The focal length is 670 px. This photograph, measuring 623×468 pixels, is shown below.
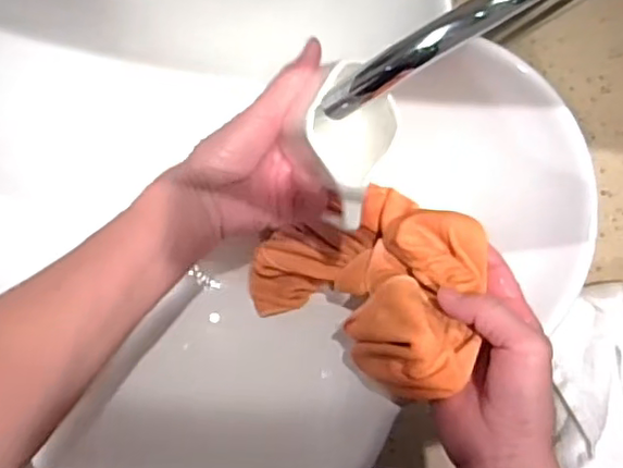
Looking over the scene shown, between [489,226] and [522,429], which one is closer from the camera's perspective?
[522,429]

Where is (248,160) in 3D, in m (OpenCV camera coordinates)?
(-0.044, -0.051, 0.465)

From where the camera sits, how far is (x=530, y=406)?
38.7 cm

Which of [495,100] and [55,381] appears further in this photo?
[495,100]

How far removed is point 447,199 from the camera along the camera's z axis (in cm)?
54.8

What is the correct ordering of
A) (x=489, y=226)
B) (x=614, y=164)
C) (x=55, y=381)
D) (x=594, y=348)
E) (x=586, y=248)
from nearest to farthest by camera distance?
(x=55, y=381) < (x=586, y=248) < (x=489, y=226) < (x=594, y=348) < (x=614, y=164)

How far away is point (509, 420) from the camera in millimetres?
391

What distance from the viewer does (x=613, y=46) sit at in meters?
0.68

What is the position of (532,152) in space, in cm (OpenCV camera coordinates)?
(16.5, -6.1, 49.7)

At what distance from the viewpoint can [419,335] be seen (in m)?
0.41

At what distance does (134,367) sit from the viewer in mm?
532

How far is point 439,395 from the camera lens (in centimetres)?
41.5

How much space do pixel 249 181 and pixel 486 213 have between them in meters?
0.19

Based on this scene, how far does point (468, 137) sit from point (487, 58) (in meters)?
0.07

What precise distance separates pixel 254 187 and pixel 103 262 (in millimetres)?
131

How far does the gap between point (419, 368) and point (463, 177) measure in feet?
0.61

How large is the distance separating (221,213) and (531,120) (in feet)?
0.77

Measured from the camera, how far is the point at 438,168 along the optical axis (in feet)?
1.79

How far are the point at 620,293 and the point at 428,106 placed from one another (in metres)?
0.28

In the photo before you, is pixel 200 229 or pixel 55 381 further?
pixel 200 229

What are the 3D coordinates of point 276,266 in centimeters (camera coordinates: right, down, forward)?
(-2.9, 2.7, 56.1)

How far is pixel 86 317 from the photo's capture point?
37.1 cm

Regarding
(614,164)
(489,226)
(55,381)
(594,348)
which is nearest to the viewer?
(55,381)
